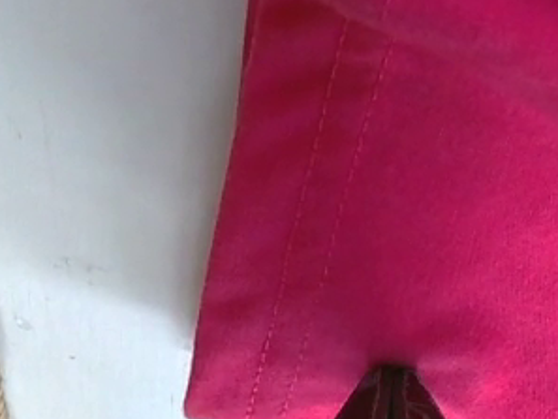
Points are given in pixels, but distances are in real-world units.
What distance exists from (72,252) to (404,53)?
87mm

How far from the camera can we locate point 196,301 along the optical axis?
161 mm

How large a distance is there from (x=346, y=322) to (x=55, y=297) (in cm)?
7.1

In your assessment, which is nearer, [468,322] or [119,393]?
[468,322]

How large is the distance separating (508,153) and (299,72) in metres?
0.035

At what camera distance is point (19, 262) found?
165 mm

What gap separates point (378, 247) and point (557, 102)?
4.7 centimetres

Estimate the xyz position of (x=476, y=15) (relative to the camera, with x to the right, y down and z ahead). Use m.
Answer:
(0.021, -0.021, 0.079)

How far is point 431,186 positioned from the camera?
122 mm

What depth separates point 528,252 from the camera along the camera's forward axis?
0.407ft

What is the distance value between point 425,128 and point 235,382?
0.065 m

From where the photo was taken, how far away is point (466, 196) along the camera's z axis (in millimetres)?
121

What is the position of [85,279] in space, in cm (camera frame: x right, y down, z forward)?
(-4.2, 1.5, 16.4)

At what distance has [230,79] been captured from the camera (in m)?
0.127

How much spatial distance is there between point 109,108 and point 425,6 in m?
0.073

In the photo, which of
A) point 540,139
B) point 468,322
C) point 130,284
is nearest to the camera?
point 540,139

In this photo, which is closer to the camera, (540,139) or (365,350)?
(540,139)

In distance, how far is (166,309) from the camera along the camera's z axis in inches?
6.48

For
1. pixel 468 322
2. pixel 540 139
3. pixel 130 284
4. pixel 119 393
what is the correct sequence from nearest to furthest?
pixel 540 139, pixel 468 322, pixel 130 284, pixel 119 393

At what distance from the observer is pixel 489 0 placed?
0.079 meters

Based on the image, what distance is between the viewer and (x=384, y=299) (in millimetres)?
134

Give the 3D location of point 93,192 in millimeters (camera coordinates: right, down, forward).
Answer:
(-36, -3, 149)

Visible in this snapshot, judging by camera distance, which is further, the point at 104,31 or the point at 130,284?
the point at 130,284
